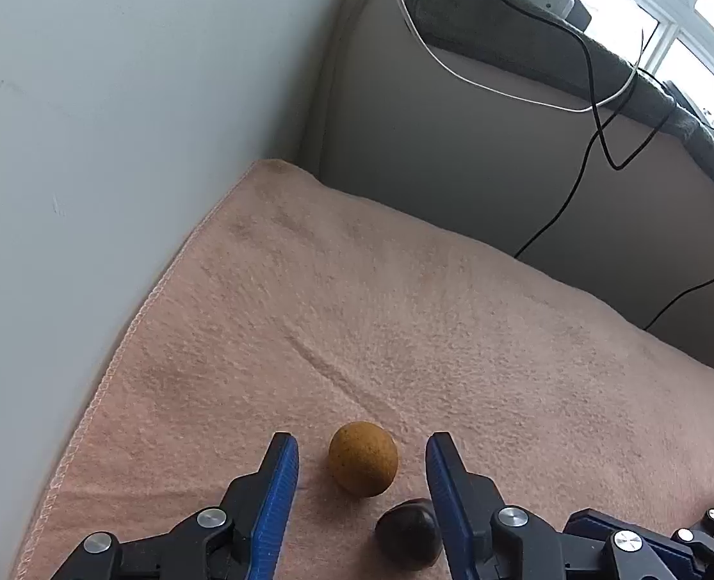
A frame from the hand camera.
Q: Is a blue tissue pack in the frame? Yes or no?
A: no
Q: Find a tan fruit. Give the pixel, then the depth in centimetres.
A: column 364, row 458, 12.5 centimetres
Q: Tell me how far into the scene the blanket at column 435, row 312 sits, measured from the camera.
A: approx. 21.2 centimetres
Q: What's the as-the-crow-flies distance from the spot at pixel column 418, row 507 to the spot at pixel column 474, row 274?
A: approx. 16.4 centimetres
